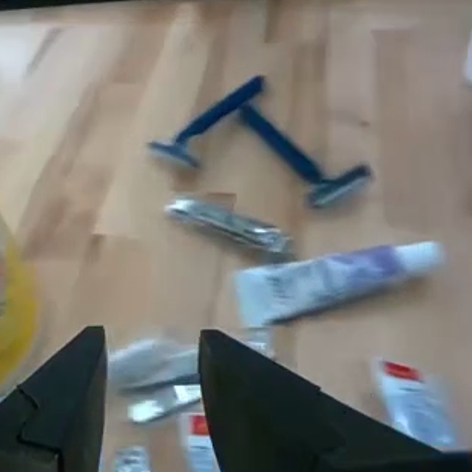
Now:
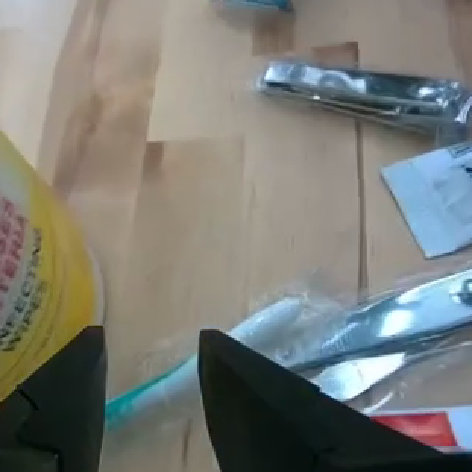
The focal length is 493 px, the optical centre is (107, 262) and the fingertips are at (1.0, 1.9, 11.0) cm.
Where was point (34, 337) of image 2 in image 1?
out of view
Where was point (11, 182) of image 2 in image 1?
out of view
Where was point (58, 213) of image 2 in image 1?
[23, 264]
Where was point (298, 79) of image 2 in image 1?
[191, 210]
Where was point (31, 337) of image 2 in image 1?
out of view
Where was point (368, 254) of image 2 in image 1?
[213, 321]
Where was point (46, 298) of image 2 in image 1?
[7, 310]
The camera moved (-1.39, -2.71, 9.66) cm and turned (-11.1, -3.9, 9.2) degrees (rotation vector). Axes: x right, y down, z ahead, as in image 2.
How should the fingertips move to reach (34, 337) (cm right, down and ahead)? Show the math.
In image 1: out of view, so can't triangulate
Estimated depth ~ 14.4 cm
Right of the camera = (x - centre x) * depth / focal length = (34 - 107) * 14.4 / 493 = -2.1 cm
Down from the camera = (y - centre y) * depth / focal length = (337 - 262) * 14.4 / 493 = 2.2 cm
Offset = (right, down, depth) - fingertips = (-2.1, 2.2, 14.4) - (1.0, 1.9, 11.0) = (-3.1, 0.3, 3.4) cm
Between the fingers? no
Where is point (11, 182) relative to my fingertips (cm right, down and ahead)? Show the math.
In image 1: out of view, so can't triangulate
Estimated depth ~ 12.9 cm
Right of the camera = (x - centre x) * depth / focal length = (11 - 107) * 12.9 / 493 = -2.5 cm
Down from the camera = (y - centre y) * depth / focal length = (182 - 262) * 12.9 / 493 = -2.1 cm
Offset = (right, down, depth) - fingertips = (-2.5, -2.1, 12.9) - (1.0, 1.9, 11.0) = (-3.5, -4.0, 1.9) cm
Between the fingers? no
